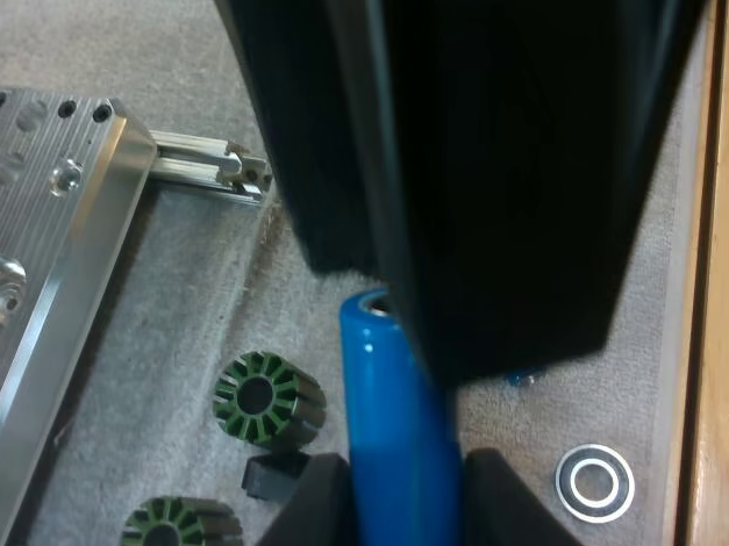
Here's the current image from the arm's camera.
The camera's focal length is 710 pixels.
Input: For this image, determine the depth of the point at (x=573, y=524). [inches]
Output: about 11.4 inches
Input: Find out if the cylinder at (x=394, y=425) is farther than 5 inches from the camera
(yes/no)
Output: no
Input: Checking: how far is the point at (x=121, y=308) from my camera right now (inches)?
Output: about 15.0 inches
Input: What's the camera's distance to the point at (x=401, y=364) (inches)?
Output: about 3.3 inches
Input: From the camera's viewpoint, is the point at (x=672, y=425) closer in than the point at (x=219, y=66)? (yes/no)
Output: yes
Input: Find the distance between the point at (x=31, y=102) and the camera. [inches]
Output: about 14.6 inches
